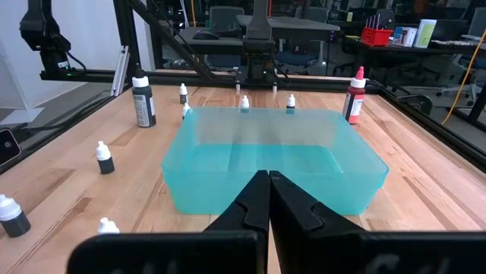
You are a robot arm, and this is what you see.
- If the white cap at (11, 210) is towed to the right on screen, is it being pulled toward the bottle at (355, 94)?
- Yes
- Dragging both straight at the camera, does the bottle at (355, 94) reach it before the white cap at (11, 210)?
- No
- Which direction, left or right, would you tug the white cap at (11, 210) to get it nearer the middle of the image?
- Right
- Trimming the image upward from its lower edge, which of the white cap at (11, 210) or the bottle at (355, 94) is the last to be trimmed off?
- The bottle
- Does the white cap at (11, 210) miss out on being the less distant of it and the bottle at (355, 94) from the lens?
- No
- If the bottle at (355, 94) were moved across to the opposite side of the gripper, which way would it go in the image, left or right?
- Left
